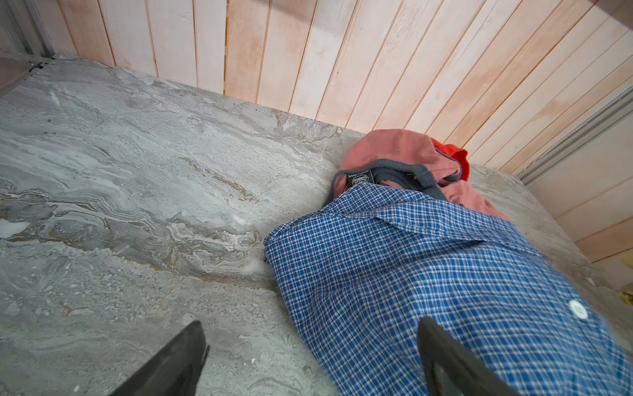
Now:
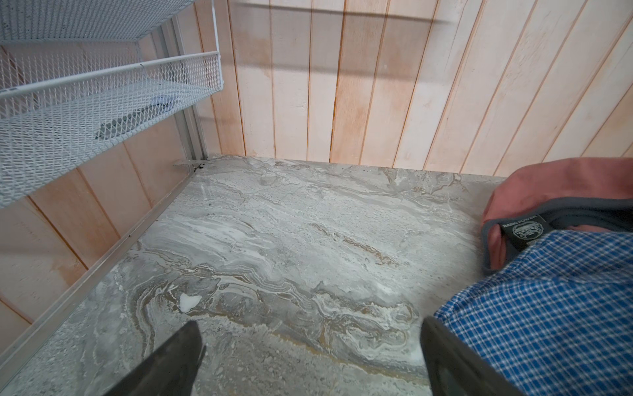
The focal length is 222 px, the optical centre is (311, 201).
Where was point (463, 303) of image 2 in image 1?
[285, 230]
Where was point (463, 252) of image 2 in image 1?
[316, 194]
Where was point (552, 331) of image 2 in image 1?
[329, 248]
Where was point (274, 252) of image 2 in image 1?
[132, 183]
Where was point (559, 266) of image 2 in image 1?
[352, 207]
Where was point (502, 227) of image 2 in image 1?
[348, 177]
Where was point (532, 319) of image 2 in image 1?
[322, 240]
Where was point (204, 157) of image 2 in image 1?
[47, 54]
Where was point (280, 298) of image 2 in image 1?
[130, 226]
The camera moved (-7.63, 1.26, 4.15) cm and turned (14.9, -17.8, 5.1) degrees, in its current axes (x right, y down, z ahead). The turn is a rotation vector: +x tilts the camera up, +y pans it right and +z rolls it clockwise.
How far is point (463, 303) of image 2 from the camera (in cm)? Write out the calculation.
Same point in image 1: (285, 230)
Lens distortion: small, but non-square pixels can throw off triangulation
Depth by eye ≈ 18.7 cm
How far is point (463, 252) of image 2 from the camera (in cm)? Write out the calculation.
Same point in image 1: (316, 194)
Lens distortion: small
Corrected for the turn = (316, 194) rotated by (-14.9, 17.8, -5.1) degrees = (391, 251)
Parallax in x = 391 - 463 = -72 px
Pixels from centre = 391 - 311 = 80 px
Depth = (focal length × move right - pixels from centre × move ahead) / parallax = (222 × (-7.63) - 80 × 4.15) / (-72) = (-1693.86 - 332) / (-72) = -2025.86 / (-72) = 28.1 cm
